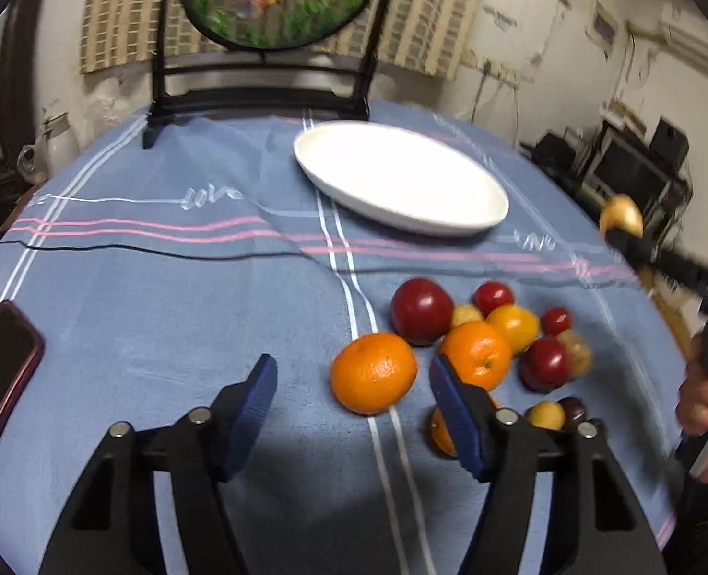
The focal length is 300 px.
When you look at this photo, can you tell me which of the two, the spot at pixel (393,72) or the spot at pixel (110,271), is positioned farther away from the camera that took it?
the spot at pixel (393,72)

How much farther off is the spot at pixel (596,180) than the spot at pixel (578,223) in centimetres? No need to be exact.
69 centimeters

At what distance from the camera does the spot at pixel (589,230) appear in centimetres? No need to be exact.
40 centimeters

